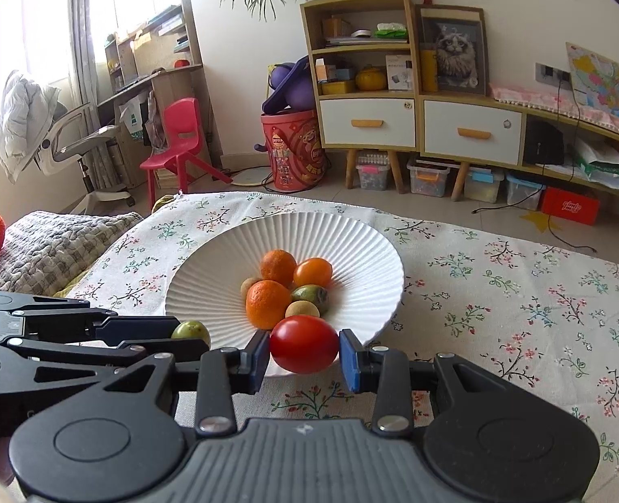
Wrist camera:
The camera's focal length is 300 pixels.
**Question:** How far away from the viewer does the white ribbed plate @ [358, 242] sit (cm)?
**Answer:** about 29.9cm

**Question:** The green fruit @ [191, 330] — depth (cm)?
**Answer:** about 16.1cm

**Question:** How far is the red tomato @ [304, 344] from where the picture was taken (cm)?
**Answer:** about 13.0cm

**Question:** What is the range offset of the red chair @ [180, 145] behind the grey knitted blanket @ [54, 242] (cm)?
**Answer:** about 103.2cm

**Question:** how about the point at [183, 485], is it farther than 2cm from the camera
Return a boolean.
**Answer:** true

